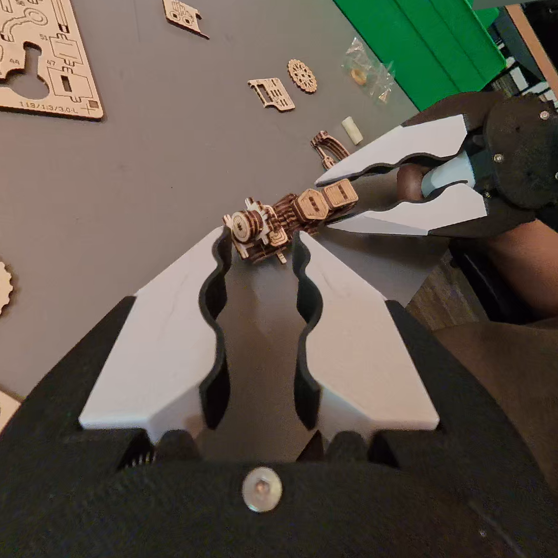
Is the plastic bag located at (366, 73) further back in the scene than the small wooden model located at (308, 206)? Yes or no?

yes

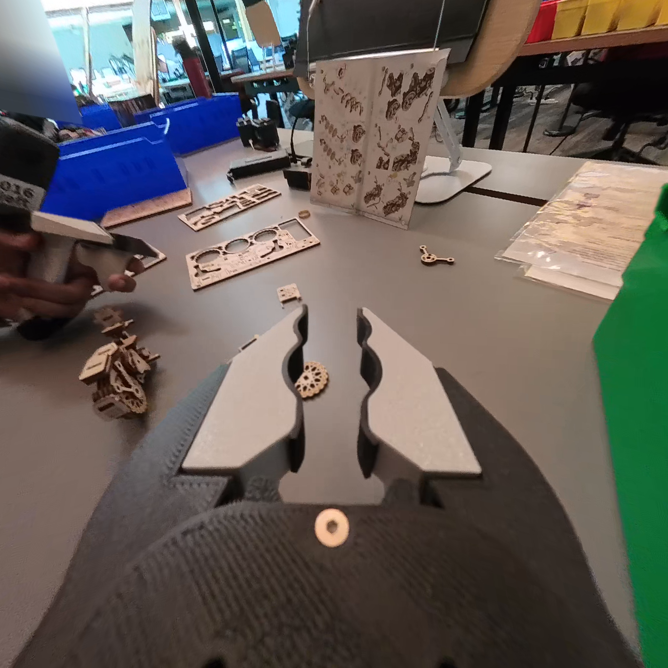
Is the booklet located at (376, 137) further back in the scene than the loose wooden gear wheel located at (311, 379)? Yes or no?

yes

